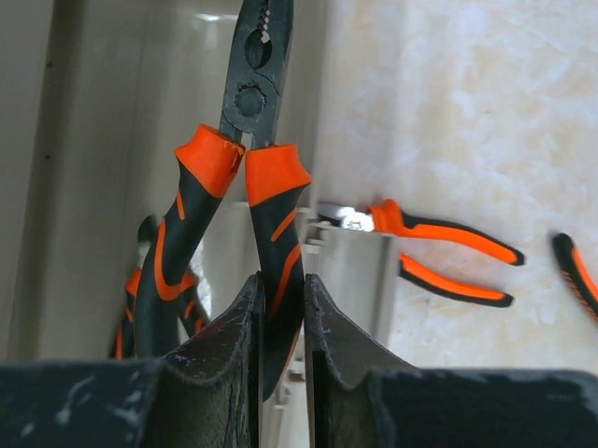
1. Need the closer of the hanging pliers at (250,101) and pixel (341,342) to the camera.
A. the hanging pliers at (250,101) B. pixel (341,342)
B
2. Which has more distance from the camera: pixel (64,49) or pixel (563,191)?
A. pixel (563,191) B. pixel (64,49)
A
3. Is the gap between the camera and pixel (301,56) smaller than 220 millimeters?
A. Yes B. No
B
